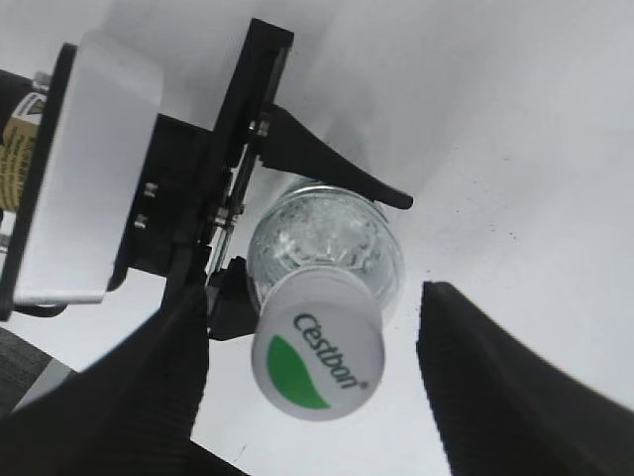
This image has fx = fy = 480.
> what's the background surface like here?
it's a plain, light grey surface.
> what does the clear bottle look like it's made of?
clear plastic
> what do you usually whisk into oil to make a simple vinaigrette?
vinegar or lemon juice
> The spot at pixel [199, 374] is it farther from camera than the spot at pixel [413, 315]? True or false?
False.
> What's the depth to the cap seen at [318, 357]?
12 centimetres.
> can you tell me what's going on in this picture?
a clear bottle with a white and green cestbon top is in the middle, seen from above. a black and white mechanical gripper comes in from the left with its jaws around the bottle. two blurry dark fingers poke in from the bottom of the view.
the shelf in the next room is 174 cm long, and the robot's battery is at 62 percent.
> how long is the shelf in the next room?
the shelf in the next room is 174 cm long.
